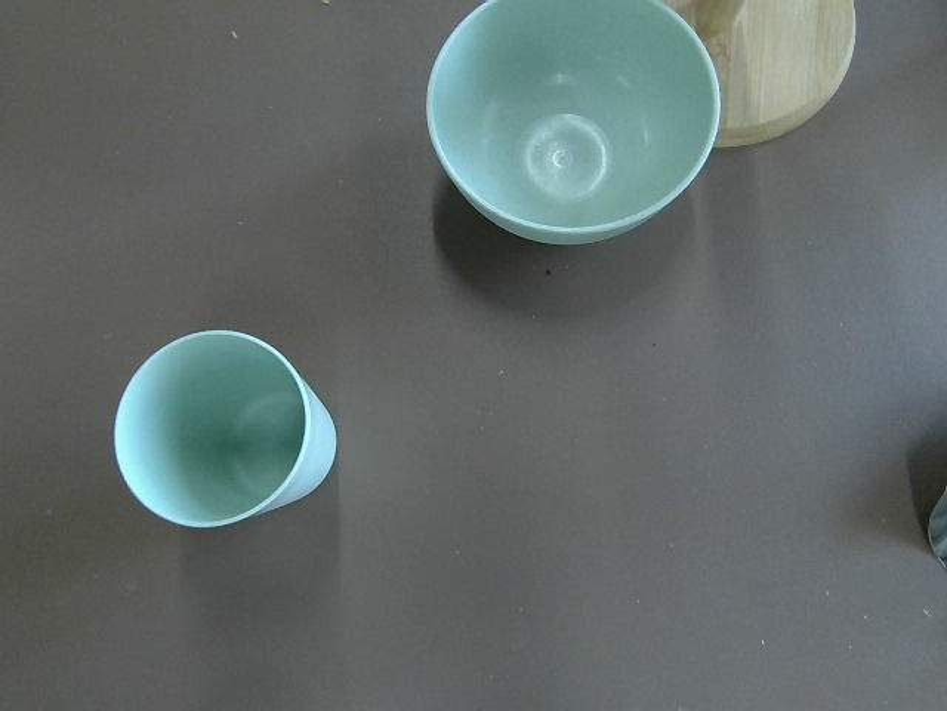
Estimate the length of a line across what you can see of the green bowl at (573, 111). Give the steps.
Actual size: about 13.2 cm
Edges: (428, 122), (718, 122)
Size in the image = 718 - 428 = 290 px
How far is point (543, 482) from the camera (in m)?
0.333
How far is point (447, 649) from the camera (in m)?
0.318
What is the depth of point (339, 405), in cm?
34.8
